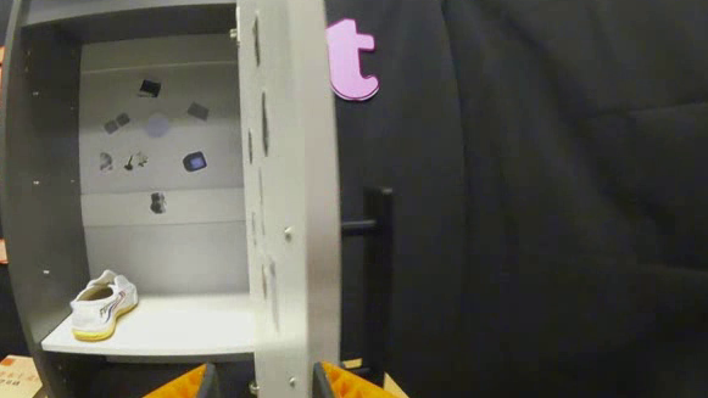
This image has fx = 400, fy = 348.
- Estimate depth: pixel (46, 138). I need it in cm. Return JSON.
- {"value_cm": 49.6}
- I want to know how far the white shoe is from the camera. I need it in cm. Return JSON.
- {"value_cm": 47.1}
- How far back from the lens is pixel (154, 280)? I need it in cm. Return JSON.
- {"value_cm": 70.1}
